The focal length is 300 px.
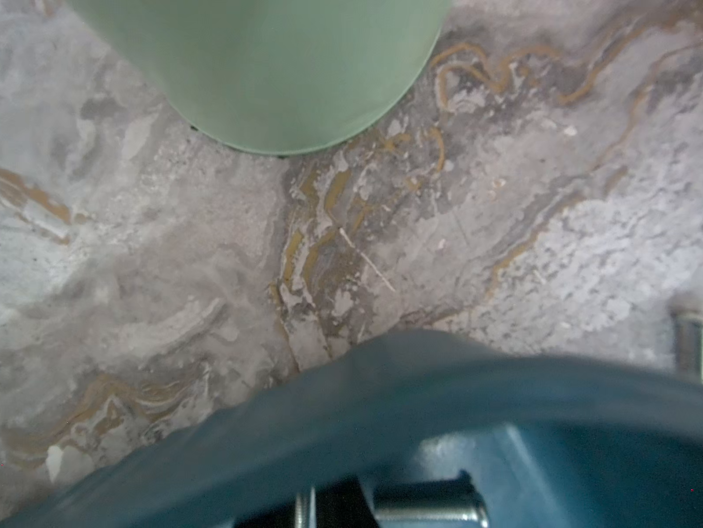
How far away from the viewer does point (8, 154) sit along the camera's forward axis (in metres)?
0.092

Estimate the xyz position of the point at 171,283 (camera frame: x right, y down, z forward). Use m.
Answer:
(-0.064, 0.007, 0.097)

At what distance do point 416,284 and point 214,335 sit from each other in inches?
2.80

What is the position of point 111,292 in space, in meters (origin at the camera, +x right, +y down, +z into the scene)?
(-0.087, 0.010, 0.096)

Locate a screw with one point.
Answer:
[450,510]

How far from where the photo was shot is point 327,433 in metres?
0.085

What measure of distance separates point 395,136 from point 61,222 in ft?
0.403

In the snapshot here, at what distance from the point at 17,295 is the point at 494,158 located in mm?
176

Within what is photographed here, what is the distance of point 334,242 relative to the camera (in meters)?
0.099

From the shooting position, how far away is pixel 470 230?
0.102 metres

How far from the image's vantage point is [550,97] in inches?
4.00

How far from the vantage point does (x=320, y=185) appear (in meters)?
0.099

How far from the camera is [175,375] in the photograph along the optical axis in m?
0.098

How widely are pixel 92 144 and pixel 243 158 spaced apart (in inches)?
2.23

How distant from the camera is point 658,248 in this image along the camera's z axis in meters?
0.105
